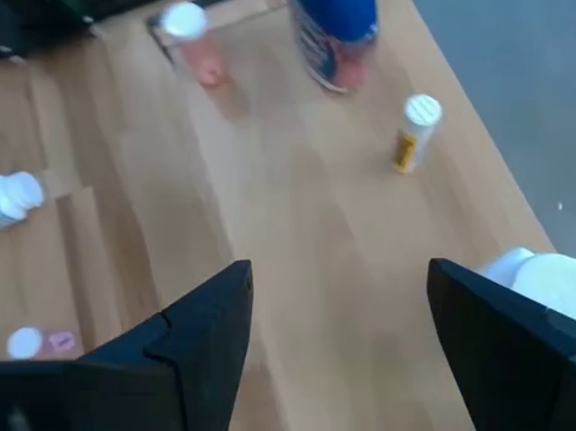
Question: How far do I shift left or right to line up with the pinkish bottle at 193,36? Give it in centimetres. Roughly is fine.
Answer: 8 centimetres left.

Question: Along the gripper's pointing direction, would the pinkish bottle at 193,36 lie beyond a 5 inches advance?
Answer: Yes.

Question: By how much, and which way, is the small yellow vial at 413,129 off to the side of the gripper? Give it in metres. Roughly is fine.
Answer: 0.05 metres right.

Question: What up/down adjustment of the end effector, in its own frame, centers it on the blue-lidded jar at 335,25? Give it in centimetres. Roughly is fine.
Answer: 7 centimetres up.

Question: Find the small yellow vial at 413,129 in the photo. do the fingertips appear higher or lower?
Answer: Lower.

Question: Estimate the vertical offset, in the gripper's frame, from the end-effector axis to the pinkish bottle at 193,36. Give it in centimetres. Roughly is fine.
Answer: 7 centimetres up.

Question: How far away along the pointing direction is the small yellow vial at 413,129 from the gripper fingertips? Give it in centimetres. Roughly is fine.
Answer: 12 centimetres.

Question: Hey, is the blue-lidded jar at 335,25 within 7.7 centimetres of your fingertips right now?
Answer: No.

